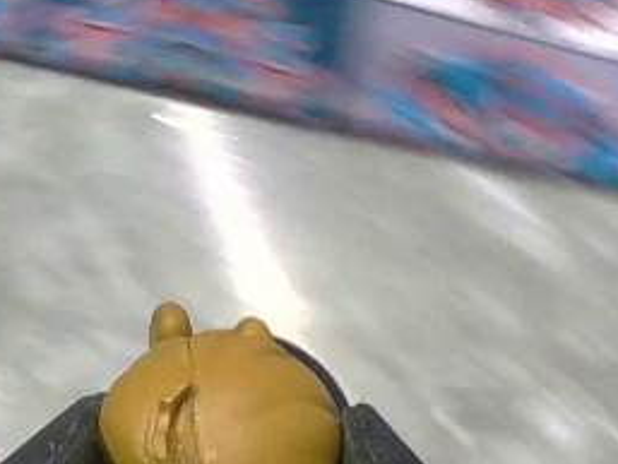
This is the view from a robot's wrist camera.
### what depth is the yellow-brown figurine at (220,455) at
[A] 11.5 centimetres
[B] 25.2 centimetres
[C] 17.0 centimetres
[A]

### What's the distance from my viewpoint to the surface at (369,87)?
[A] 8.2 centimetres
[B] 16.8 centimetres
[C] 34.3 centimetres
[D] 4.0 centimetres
[C]

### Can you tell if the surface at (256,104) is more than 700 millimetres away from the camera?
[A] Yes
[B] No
[B]

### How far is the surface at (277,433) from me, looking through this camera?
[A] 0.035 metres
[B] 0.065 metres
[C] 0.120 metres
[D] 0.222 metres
[C]

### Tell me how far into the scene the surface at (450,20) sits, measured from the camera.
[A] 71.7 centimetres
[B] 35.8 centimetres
[B]

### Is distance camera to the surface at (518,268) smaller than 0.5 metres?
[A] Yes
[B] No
[A]

